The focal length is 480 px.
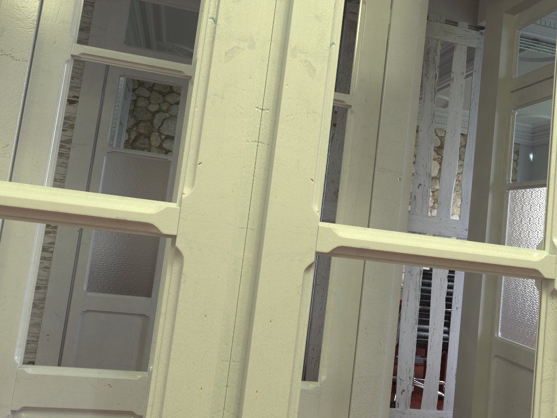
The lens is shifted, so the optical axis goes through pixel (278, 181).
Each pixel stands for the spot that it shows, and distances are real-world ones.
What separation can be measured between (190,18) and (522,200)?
2.23 metres

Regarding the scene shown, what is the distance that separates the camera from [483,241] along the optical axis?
2.84 m

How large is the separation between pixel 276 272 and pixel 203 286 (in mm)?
86

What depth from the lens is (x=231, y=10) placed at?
58cm

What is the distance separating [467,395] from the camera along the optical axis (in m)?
2.79

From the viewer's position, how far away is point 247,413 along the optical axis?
1.81 ft

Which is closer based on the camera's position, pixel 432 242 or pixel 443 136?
pixel 432 242

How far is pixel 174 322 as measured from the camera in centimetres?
54

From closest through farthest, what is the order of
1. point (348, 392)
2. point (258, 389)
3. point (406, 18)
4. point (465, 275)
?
point (258, 389) < point (348, 392) < point (406, 18) < point (465, 275)

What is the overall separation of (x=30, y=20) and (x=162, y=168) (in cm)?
159

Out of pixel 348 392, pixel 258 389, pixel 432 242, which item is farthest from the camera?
pixel 348 392

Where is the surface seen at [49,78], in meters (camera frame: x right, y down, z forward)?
(-0.64, -0.29, 1.34)

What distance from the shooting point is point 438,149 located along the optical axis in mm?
6476

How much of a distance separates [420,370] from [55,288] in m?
3.49

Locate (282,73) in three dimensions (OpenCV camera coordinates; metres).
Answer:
(0.00, -0.14, 0.61)

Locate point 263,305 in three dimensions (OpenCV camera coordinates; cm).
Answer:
(-2, 14, 56)

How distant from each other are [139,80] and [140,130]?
0.30m

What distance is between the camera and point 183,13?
2.97 metres

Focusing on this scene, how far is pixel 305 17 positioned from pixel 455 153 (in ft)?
9.68

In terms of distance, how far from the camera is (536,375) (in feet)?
2.14

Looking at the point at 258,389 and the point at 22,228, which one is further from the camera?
the point at 22,228

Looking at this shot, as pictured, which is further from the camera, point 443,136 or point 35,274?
point 443,136

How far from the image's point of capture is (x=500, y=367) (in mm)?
2701
